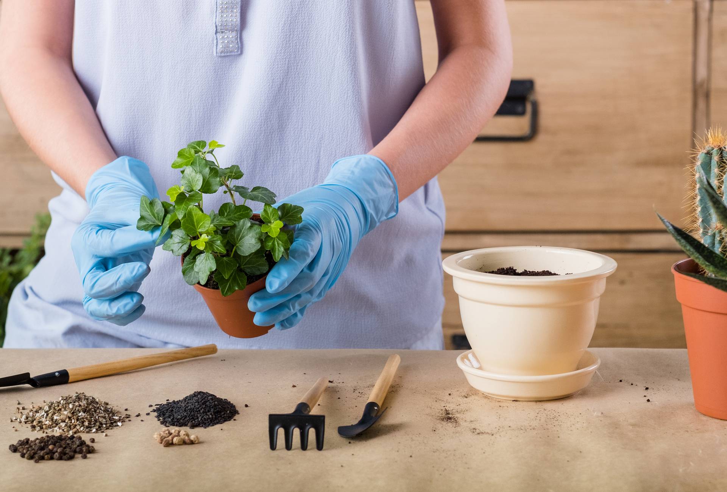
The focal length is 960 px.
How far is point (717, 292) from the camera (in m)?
0.776
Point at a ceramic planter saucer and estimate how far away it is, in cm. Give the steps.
Pixel: (528, 382)
Endpoints: (467, 379), (590, 379)
Apparent size = 590 - 467 = 123 px
Real size ≈ 11.1 cm
Depth = focal length * real size / apparent size = 960 * 11.1 / 123 = 86.6 cm
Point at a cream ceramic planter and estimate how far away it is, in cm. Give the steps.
Pixel: (528, 306)
Endpoints: (460, 307), (597, 306)
Apparent size = sqrt((597 - 460)^2 + (307 - 306)^2) = 137 px
Real size ≈ 12.0 cm
Depth = focal length * real size / apparent size = 960 * 12.0 / 137 = 84.1 cm
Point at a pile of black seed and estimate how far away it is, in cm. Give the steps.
Pixel: (52, 447)
Endpoints: (9, 448), (94, 447)
Apparent size = sqrt((94 - 9)^2 + (448 - 447)^2) = 85 px
Real size ≈ 7.0 cm
Depth = focal length * real size / apparent size = 960 * 7.0 / 85 = 79.1 cm
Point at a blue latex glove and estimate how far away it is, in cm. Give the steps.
Pixel: (326, 237)
Endpoints: (264, 325), (380, 160)
Apparent size = sqrt((380 - 264)^2 + (325 - 160)^2) = 202 px
Real size ≈ 19.8 cm
Depth = focal length * real size / apparent size = 960 * 19.8 / 202 = 94.1 cm
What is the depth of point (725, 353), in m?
0.793
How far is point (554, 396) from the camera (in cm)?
86.3
